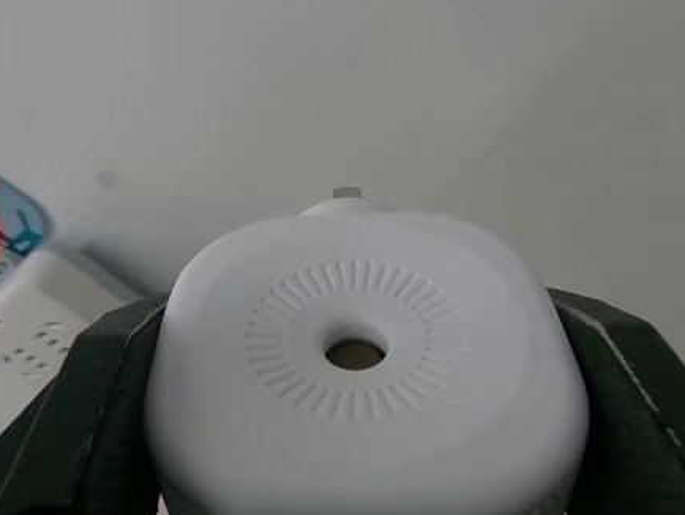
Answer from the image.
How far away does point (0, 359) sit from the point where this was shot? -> 10.8 in
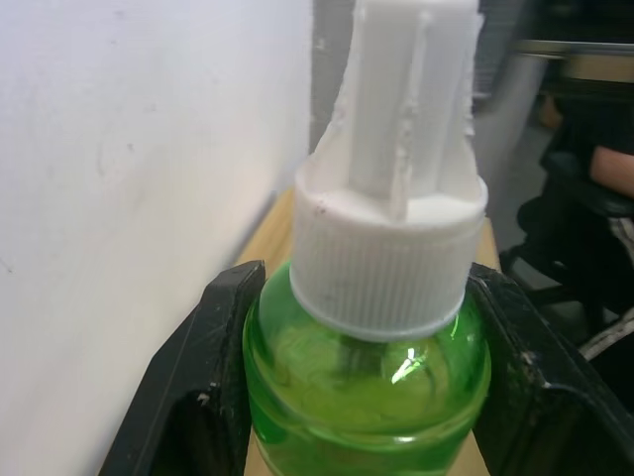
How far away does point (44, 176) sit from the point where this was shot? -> 7.8 in
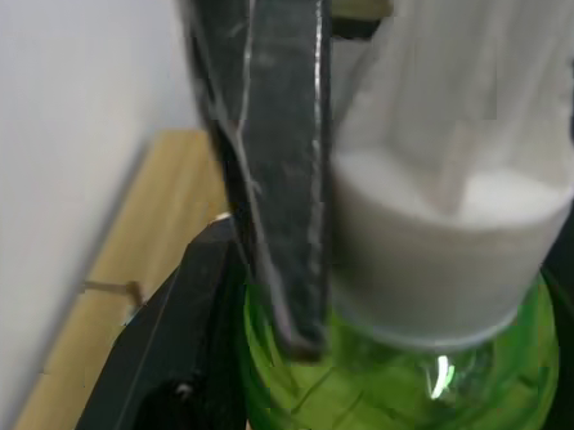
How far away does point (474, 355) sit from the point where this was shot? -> 2.2 in
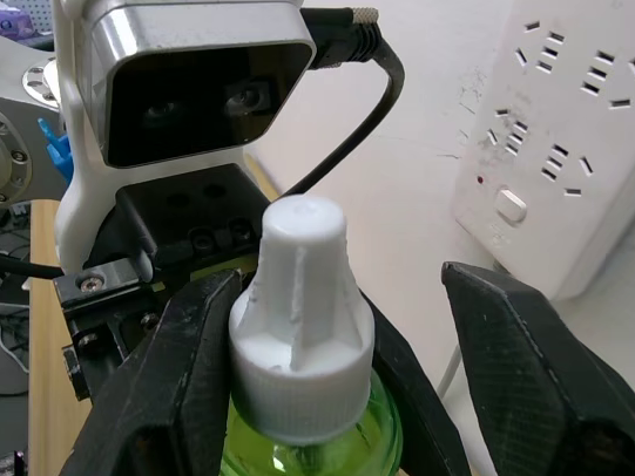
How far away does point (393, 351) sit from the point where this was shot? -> 4.5 in
